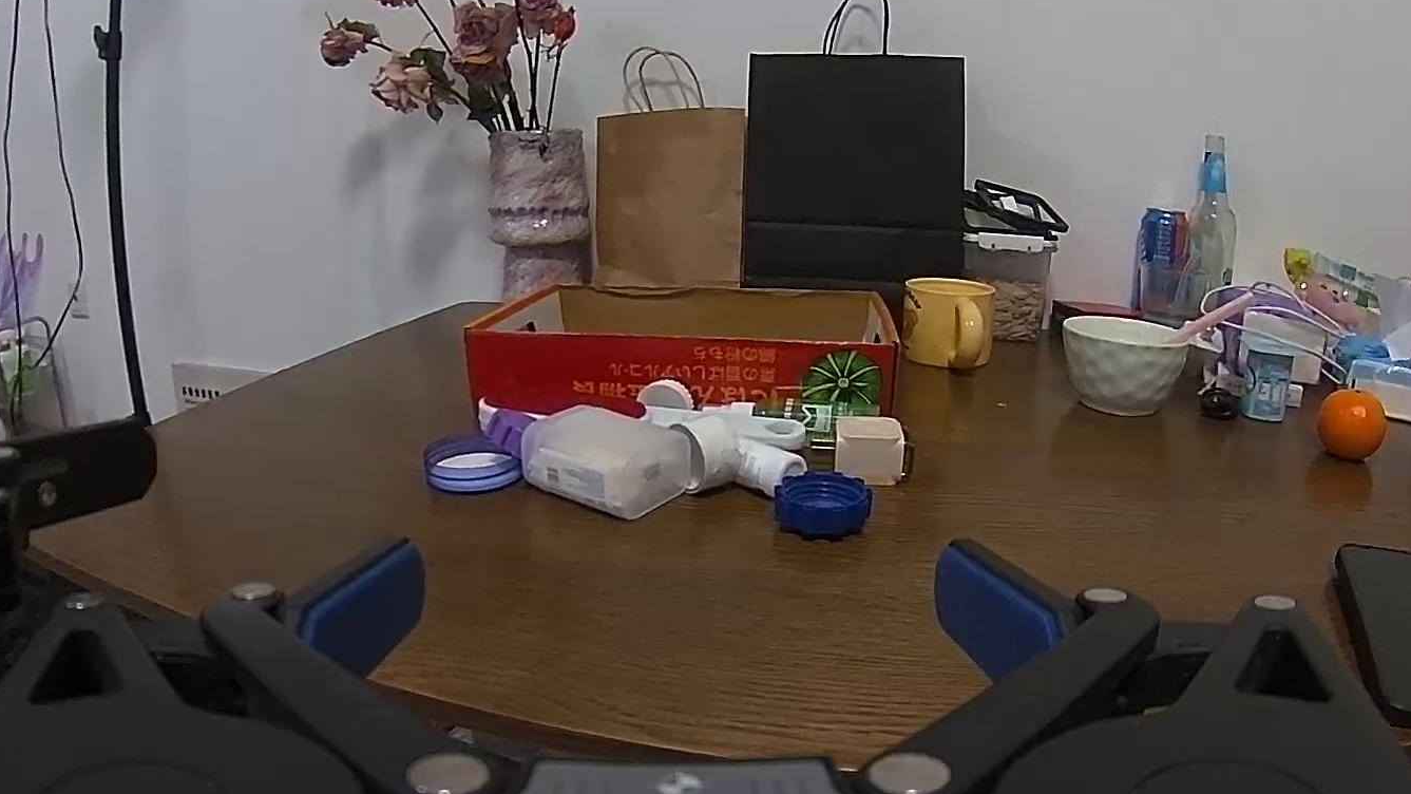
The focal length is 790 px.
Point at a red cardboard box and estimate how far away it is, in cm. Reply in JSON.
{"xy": [560, 347], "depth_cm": 59.7}
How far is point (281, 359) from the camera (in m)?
1.31
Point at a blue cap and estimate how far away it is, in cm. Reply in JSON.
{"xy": [824, 505], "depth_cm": 41.6}
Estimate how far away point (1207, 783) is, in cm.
4.7
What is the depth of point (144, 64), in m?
1.26
